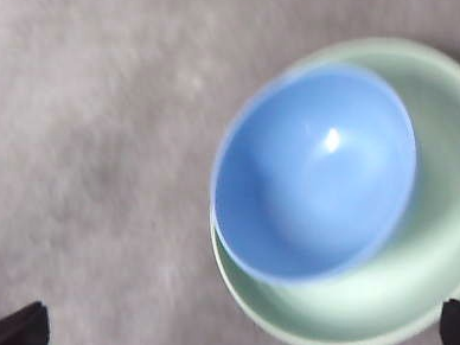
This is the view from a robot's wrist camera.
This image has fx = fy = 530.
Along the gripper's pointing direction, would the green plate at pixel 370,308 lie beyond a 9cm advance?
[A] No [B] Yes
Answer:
[B] Yes
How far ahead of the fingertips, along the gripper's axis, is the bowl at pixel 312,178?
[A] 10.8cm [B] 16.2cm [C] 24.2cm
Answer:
[C] 24.2cm
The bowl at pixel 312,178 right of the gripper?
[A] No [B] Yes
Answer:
[B] Yes
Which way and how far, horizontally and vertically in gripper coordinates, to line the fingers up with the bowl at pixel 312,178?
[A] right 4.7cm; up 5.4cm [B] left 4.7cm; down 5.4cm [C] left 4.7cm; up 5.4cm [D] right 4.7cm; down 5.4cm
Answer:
[D] right 4.7cm; down 5.4cm
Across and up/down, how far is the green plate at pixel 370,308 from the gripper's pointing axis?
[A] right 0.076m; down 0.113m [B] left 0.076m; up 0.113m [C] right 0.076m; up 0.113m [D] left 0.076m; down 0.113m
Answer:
[A] right 0.076m; down 0.113m
